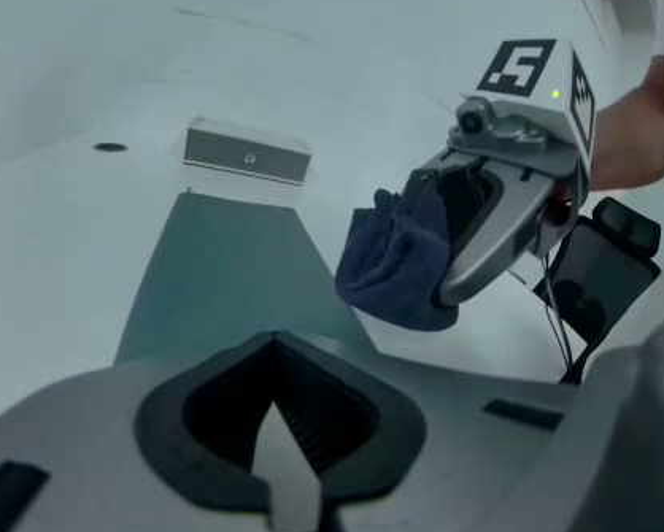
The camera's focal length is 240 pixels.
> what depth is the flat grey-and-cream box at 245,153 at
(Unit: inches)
~15.1 inches.
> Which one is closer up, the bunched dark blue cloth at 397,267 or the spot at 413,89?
The bunched dark blue cloth at 397,267.
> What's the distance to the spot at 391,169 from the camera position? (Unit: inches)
~28.2 inches.
